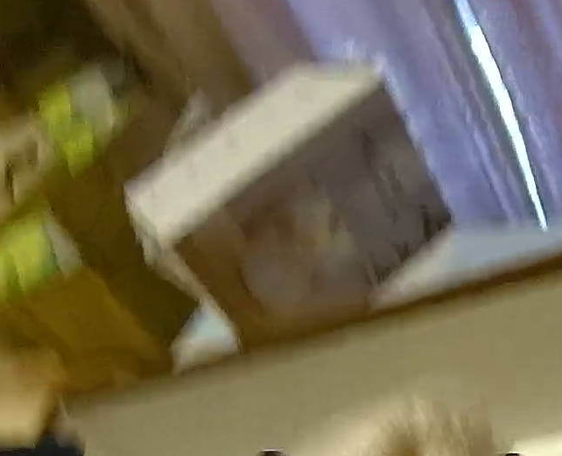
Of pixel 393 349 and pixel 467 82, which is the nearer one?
pixel 393 349

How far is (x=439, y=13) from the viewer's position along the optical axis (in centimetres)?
124.2

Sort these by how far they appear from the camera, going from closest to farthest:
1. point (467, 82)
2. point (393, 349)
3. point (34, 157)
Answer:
point (393, 349) < point (467, 82) < point (34, 157)

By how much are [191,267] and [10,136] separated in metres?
1.17

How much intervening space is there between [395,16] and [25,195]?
2.756ft

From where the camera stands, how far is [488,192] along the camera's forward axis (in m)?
1.48

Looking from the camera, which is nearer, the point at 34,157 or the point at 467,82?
the point at 467,82

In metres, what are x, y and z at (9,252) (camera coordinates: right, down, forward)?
(-0.473, 0.031, 1.069)

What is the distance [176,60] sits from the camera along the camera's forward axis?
1.72 meters

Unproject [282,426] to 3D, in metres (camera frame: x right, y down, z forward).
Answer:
(-0.001, 0.099, 0.320)

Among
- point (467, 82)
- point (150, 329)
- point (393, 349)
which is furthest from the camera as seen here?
point (467, 82)

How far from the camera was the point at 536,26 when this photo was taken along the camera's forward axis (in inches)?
46.19

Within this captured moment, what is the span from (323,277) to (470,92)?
3.323 feet

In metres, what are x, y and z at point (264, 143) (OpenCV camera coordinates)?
(-0.011, -0.056, 0.433)

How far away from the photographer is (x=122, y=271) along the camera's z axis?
3.636ft

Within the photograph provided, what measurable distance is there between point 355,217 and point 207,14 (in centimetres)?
125.9

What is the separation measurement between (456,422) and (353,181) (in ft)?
1.04

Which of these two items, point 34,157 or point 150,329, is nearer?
point 150,329

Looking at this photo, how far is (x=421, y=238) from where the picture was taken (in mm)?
471

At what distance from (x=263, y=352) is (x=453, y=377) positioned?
8.6 centimetres

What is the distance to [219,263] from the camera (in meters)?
0.41

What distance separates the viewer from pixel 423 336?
0.858ft

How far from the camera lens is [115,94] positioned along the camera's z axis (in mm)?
1324
